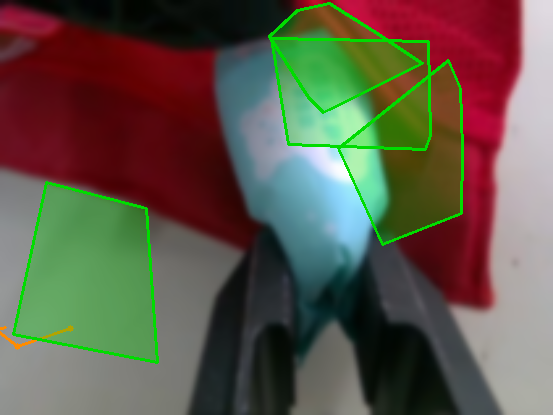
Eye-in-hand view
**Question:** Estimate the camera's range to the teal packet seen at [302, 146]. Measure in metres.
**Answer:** 0.071 m.

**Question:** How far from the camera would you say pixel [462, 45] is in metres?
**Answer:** 0.106 m.

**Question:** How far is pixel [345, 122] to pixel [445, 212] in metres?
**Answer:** 0.037 m.

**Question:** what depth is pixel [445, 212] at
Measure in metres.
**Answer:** 0.087 m.

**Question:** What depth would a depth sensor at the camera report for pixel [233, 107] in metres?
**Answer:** 0.082 m.

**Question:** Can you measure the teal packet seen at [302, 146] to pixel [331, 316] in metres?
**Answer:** 0.036 m.

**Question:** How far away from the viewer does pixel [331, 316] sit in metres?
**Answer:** 0.070 m.

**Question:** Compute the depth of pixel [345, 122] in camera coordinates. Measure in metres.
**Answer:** 0.074 m.

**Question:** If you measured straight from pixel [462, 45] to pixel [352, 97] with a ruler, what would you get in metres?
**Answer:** 0.055 m.

